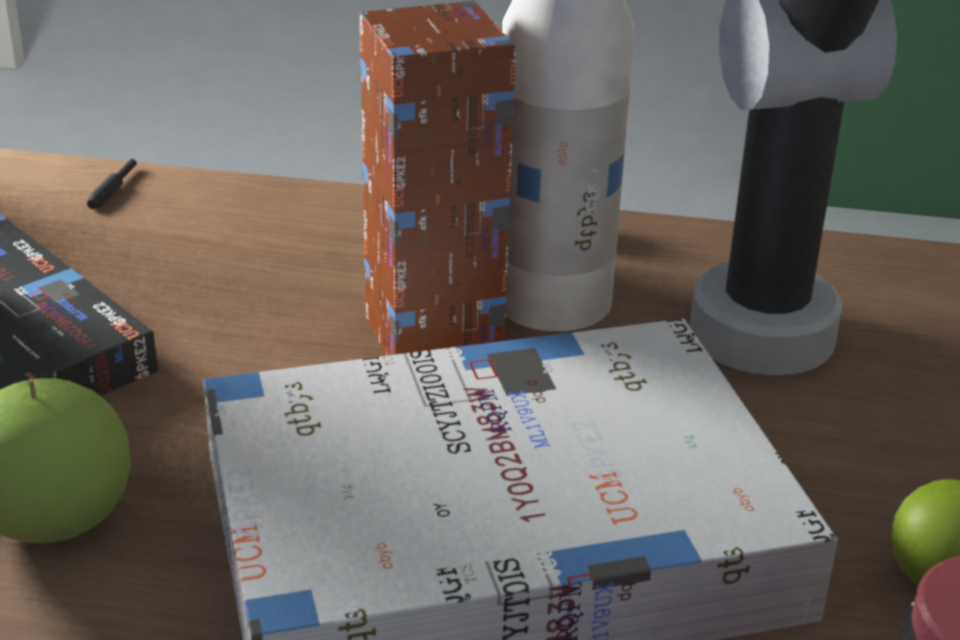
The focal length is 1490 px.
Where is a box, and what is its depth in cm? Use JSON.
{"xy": [512, 496], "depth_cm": 71.0}
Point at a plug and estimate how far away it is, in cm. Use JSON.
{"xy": [109, 186], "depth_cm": 105.6}
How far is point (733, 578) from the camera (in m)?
0.686
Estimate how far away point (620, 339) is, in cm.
82.7
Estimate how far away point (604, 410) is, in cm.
77.0
